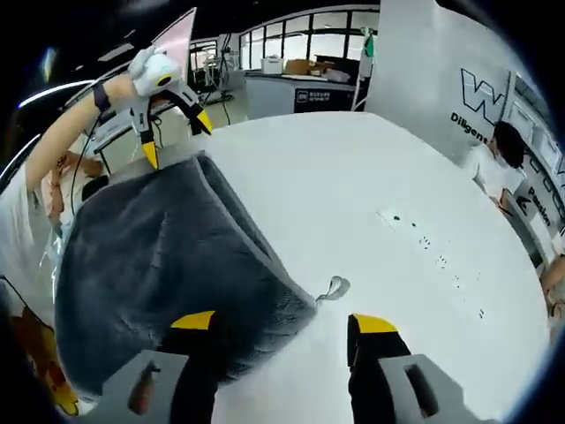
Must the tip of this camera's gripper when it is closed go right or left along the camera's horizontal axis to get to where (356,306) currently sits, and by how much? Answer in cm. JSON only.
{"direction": "right", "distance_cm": 6.5}

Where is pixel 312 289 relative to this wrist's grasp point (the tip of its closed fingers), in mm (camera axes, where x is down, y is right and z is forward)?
(10, 18, 60)

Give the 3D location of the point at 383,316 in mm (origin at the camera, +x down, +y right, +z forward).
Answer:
(98, 108, 165)

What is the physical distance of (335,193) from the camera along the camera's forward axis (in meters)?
0.287

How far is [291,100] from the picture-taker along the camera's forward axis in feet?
5.579

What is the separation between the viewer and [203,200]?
0.749 feet

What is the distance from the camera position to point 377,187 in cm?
30.7

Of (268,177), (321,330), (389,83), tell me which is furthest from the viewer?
(389,83)

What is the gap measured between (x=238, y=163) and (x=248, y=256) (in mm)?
220

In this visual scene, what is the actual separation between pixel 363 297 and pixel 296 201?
0.161m

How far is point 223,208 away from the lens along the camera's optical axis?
222 millimetres

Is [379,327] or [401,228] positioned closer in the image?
[379,327]

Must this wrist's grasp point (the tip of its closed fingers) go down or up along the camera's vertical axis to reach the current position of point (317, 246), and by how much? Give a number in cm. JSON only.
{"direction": "up", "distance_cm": 3.2}

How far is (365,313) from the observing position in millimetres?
170

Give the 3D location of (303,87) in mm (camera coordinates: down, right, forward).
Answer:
(-1526, 204, 1594)

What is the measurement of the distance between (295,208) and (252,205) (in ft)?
0.203

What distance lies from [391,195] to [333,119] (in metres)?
0.401

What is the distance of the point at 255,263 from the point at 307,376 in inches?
4.85

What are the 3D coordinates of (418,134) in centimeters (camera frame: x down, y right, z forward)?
(-120.9, 175.5, 172.9)

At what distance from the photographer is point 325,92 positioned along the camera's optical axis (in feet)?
5.740

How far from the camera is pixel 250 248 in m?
0.190

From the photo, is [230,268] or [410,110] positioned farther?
[410,110]

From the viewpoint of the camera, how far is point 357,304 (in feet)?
0.578

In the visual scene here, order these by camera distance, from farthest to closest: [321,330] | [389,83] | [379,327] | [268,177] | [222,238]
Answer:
[389,83] → [268,177] → [222,238] → [321,330] → [379,327]

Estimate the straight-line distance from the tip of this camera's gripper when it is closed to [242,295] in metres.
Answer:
0.058

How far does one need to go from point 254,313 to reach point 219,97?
5.025m

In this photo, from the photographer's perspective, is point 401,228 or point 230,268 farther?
point 401,228
